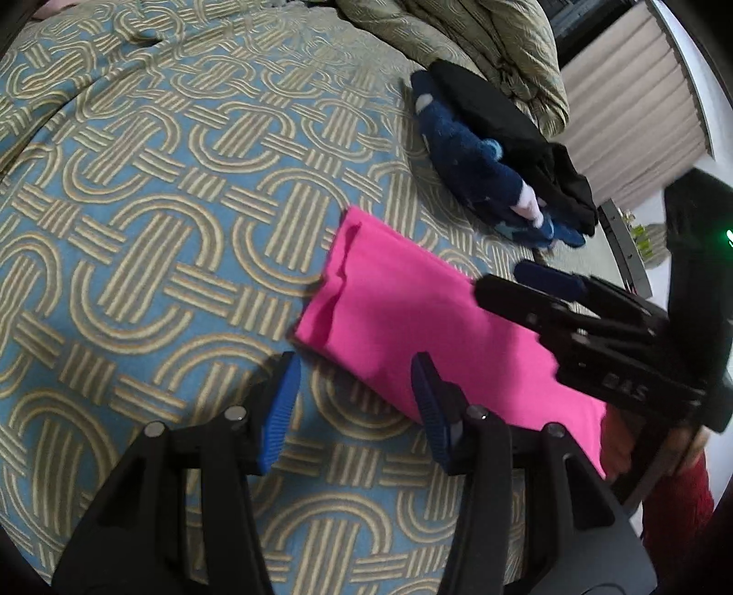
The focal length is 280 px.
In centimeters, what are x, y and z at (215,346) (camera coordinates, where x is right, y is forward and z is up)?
(-6.0, 10.8, -2.4)

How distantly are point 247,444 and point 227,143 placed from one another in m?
0.169

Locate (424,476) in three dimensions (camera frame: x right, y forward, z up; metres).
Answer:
(0.037, 0.126, -0.101)

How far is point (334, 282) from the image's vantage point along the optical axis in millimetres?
142

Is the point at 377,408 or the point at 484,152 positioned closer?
the point at 377,408

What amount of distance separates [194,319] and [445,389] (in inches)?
4.12

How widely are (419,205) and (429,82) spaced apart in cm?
19.4

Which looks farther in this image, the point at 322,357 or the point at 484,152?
the point at 484,152

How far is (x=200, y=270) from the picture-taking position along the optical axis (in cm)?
11.6

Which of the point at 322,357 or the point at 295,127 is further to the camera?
the point at 295,127

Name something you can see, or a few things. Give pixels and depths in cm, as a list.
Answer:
- bedspread (161, 206): 11.4 cm

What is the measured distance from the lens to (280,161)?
0.163 meters

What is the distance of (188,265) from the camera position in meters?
0.114

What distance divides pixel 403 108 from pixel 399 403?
308 mm

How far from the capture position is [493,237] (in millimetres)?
256

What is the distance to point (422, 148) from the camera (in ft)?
0.829

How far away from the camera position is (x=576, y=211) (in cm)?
24.8

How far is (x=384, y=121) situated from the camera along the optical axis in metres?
0.241
